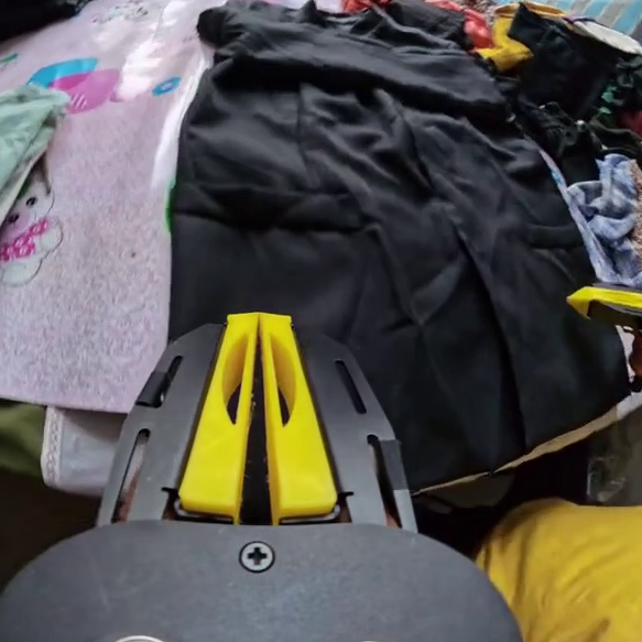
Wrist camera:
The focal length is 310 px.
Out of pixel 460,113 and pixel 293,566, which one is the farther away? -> Pixel 460,113
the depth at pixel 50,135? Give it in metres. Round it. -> 0.26 m
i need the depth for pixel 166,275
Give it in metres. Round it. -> 0.26 m
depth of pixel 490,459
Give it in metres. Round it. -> 0.29 m
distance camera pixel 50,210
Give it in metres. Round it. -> 0.26 m
